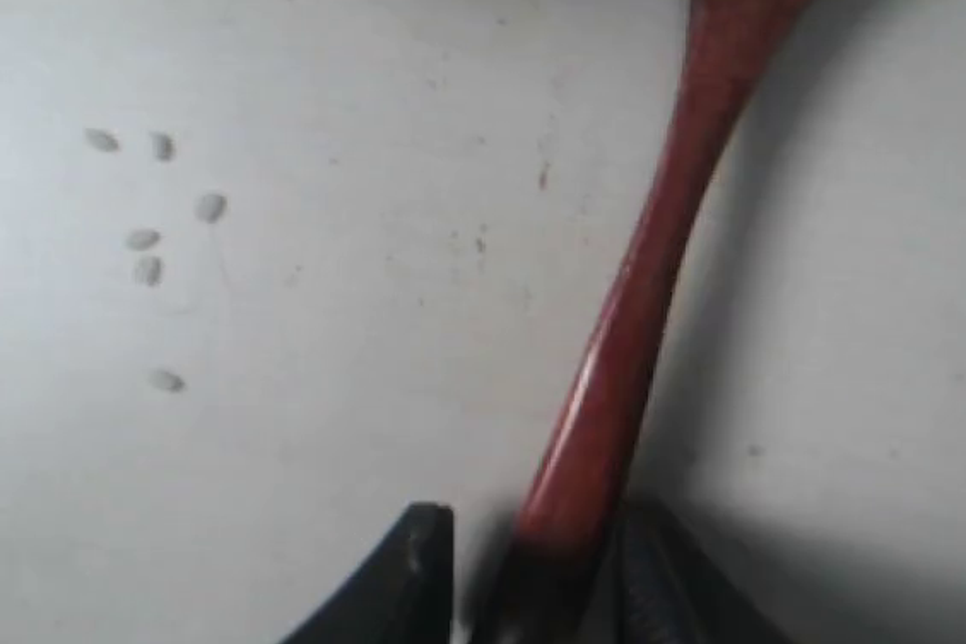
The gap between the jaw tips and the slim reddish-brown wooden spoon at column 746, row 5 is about 82 mm.
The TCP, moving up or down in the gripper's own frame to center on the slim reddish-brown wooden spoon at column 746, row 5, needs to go 74 mm up.
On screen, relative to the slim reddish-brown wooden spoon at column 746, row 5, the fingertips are lower.
